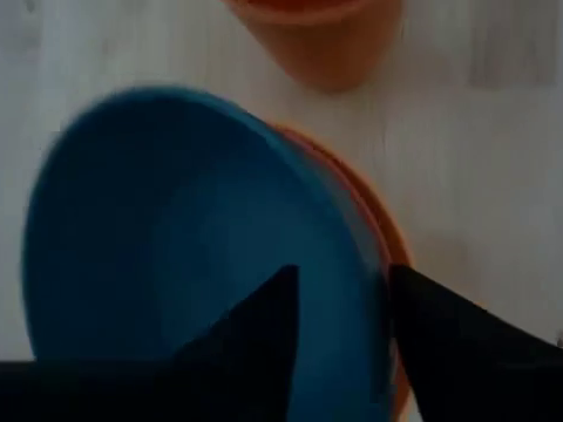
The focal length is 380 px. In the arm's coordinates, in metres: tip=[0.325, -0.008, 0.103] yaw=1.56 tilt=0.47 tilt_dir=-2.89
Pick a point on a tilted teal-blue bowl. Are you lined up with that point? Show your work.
Tilted teal-blue bowl: pixel (176, 236)
Going straight down, the gripper lands at: (345, 275)
Gap right in the picture ≈ -0.071 m
Gap up in the picture ≈ 0.015 m
Picture right, in the arm's axes = (cos(yaw), sin(yaw)) = (cos(1.56), sin(1.56)) = (0.011, 1.000)
Picture up, in the arm's axes = (-sin(yaw), cos(yaw)) = (-1.000, 0.011)
Move = gap right × picture right + gap up × picture up = -0.071 × (0.011, 1.000) + 0.015 × (-1.000, 0.011) = (-0.016, -0.071) m
New position = tip + move = (0.325, -0.008) + (-0.016, -0.071) = (0.309, -0.079) m
Length of the move = √((-0.016)² + (-0.071)²) = 0.073 m
Lined up (within 0.02 m)? 0.073 ≥ 0.02, so no
